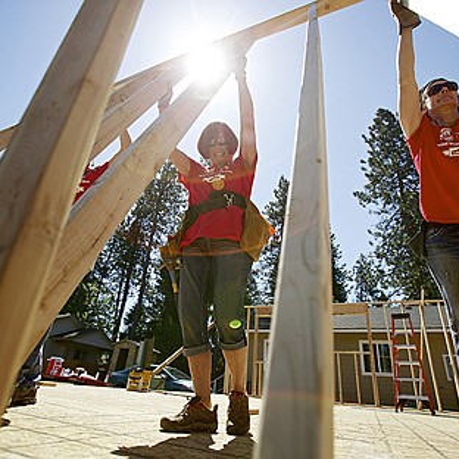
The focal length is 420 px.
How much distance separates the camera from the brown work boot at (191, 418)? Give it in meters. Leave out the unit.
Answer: 2.01
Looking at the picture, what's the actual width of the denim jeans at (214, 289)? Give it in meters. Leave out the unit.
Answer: 0.35
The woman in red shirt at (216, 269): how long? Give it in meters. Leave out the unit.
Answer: 1.98
